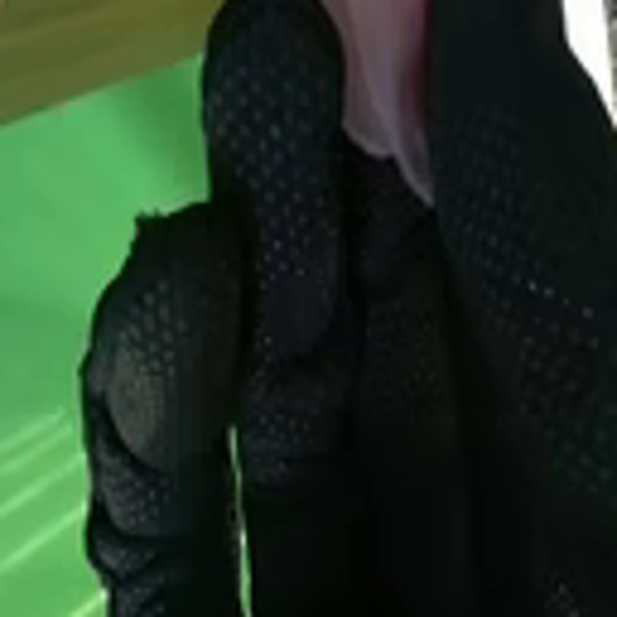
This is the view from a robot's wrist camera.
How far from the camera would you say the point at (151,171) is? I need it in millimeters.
around 1137 millimeters

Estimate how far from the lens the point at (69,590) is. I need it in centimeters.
around 107.0 centimeters

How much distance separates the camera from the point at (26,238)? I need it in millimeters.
around 1048 millimeters

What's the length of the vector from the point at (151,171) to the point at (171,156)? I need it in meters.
around 0.042 meters

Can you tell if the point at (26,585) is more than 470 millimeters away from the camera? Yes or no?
yes

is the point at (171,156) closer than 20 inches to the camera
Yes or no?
no

